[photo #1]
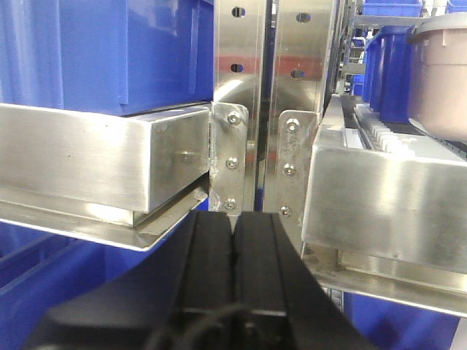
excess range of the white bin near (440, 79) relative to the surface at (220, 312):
38 centimeters
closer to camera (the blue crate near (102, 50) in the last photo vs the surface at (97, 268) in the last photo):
the blue crate near (102, 50) in the last photo
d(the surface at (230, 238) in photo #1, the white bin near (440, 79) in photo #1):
45 centimeters
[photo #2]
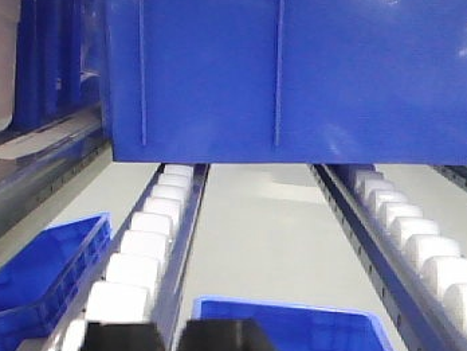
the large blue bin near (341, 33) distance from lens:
47 centimeters
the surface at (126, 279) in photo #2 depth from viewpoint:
29 centimeters
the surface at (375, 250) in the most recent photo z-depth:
39 centimeters
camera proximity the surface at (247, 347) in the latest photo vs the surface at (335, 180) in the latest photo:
the surface at (247, 347) in the latest photo
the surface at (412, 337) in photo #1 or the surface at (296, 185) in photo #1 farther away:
the surface at (412, 337) in photo #1
